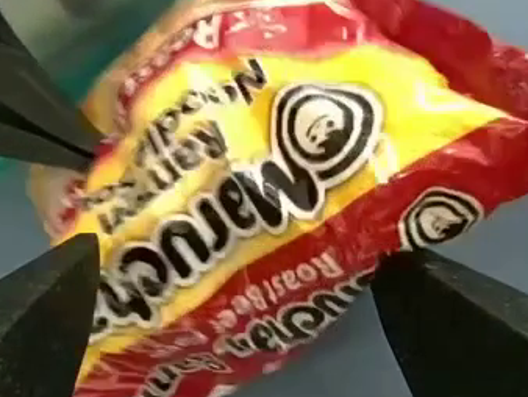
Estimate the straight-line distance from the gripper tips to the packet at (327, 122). 34 mm, roughly.
